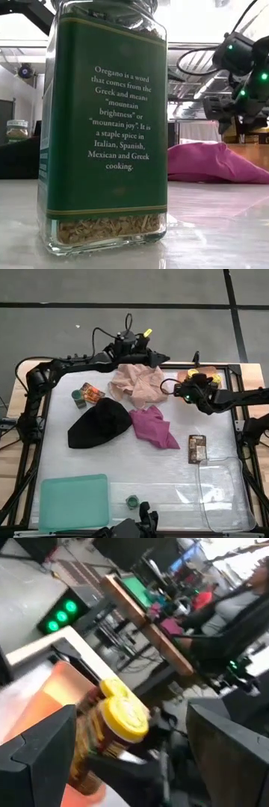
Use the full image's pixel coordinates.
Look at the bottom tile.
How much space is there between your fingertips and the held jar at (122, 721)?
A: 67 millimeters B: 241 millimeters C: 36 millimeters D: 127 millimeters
D
